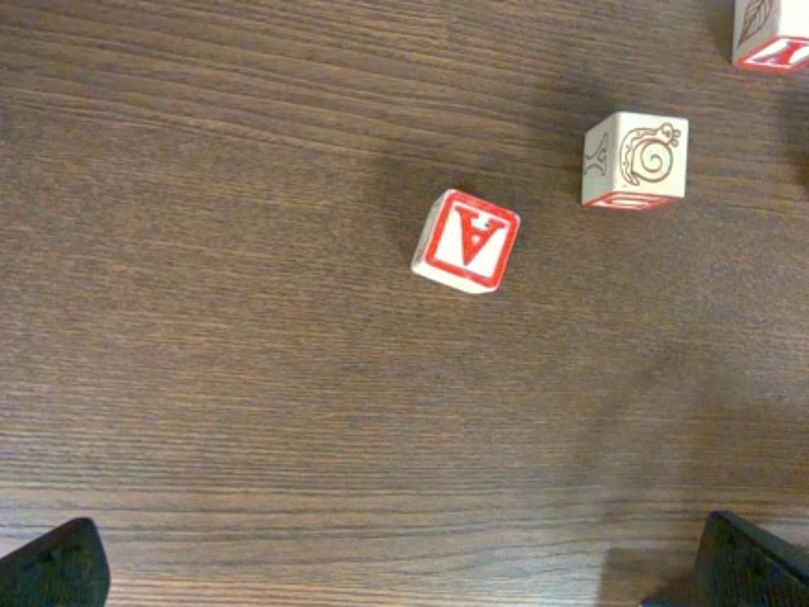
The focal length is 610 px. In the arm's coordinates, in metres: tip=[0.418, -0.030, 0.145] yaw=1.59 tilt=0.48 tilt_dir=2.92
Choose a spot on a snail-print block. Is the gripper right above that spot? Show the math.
Snail-print block: at (637, 145)
Going straight down, the gripper lands at: (354, 420)
Error right in the picture: about 0.106 m
Error up in the picture: about 0.109 m
Picture right, in the arm's axes = (cos(yaw), sin(yaw)) = (cos(1.59), sin(1.59)) = (-0.019, 1.000)
Picture up, in the arm's axes = (-sin(yaw), cos(yaw)) = (-1.000, -0.019)
Move = error right * picture right + error up * picture up = 0.106 * (-0.019, 1.000) + 0.109 * (-1.000, -0.019) = (-0.111, 0.104) m
Target = tip + move = (0.418, -0.030) + (-0.111, 0.104) = (0.307, 0.074) m
Distance to move = sqrt((-0.111)^2 + 0.104^2) = 0.152 m
Lined up (within 0.02 m)? 0.152 >= 0.02, so no
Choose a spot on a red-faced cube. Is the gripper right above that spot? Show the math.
Red-faced cube: at (468, 238)
Going straight down, the gripper lands at: (354, 420)
Error right in the picture: about 0.039 m
Error up in the picture: about 0.071 m
Picture right, in the arm's axes = (cos(yaw), sin(yaw)) = (cos(1.59), sin(1.59)) = (-0.019, 1.000)
Picture up, in the arm's axes = (-sin(yaw), cos(yaw)) = (-1.000, -0.019)
Move = error right * picture right + error up * picture up = 0.039 * (-0.019, 1.000) + 0.071 * (-1.000, -0.019) = (-0.072, 0.038) m
Target = tip + move = (0.418, -0.030) + (-0.072, 0.038) = (0.346, 0.008) m
Distance to move = sqrt((-0.072)^2 + 0.038^2) = 0.081 m
Lined up (within 0.02 m)? 0.081 >= 0.02, so no
